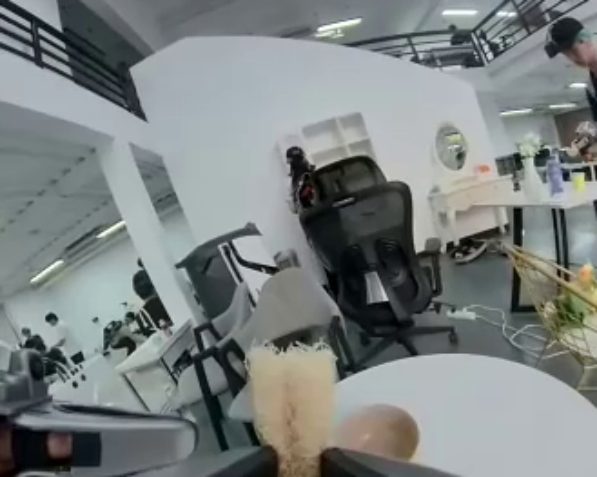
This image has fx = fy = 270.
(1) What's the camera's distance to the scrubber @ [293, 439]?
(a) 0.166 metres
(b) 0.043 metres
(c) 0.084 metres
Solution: c
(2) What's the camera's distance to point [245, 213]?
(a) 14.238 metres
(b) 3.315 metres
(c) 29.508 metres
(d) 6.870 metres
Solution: b
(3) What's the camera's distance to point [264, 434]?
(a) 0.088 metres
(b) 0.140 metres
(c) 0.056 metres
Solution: a
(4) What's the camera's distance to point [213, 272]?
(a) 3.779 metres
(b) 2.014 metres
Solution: b
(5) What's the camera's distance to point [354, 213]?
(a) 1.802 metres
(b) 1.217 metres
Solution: b
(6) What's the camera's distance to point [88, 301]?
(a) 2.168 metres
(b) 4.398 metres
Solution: b
